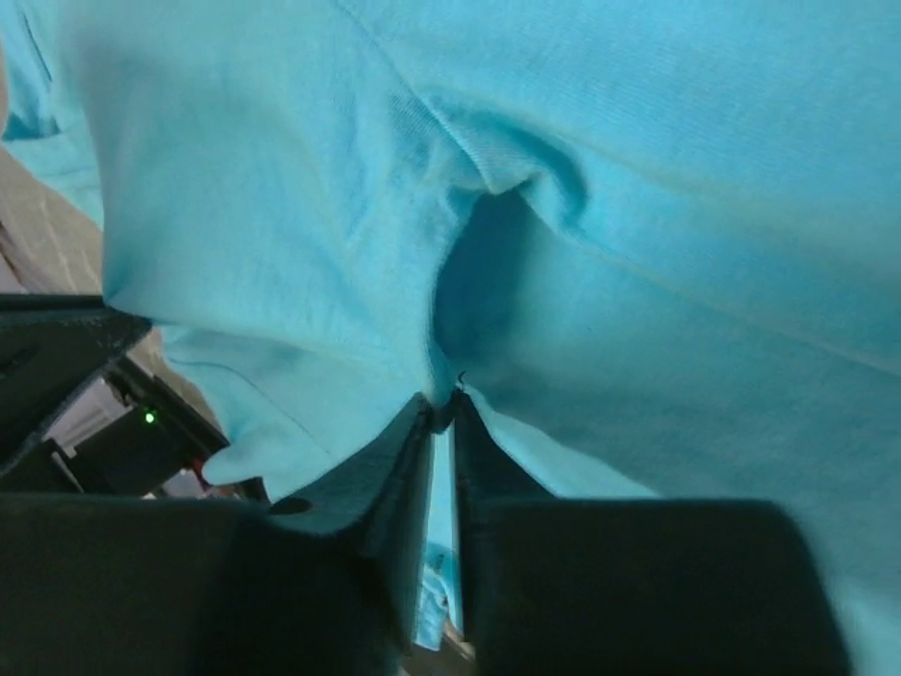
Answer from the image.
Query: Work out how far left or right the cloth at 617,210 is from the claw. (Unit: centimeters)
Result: 3.3 centimeters right
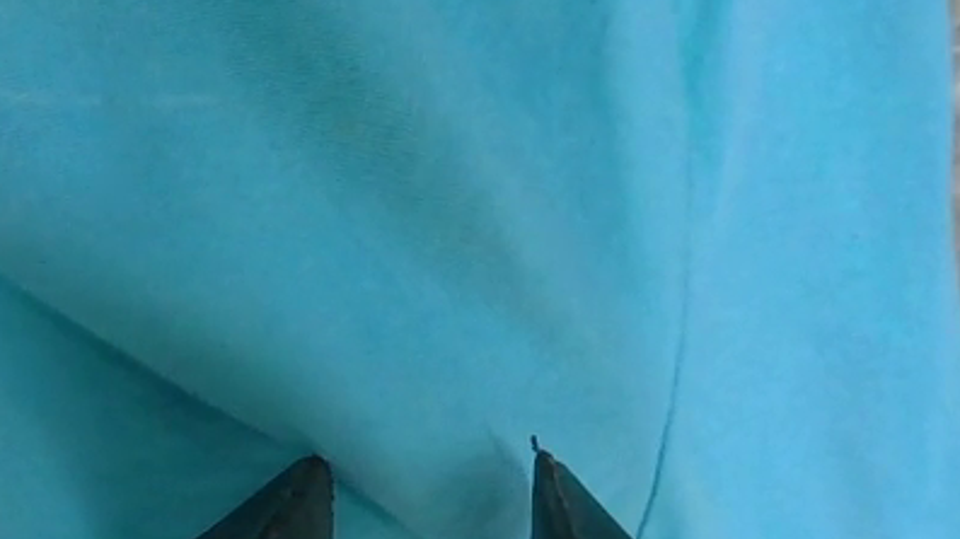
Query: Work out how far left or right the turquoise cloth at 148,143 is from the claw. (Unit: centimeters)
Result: 3.6 centimeters left
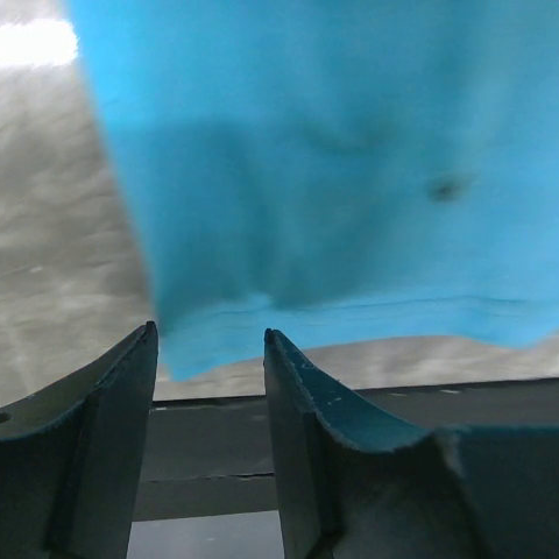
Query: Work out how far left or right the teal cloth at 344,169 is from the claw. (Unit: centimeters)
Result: 3.9 centimeters right
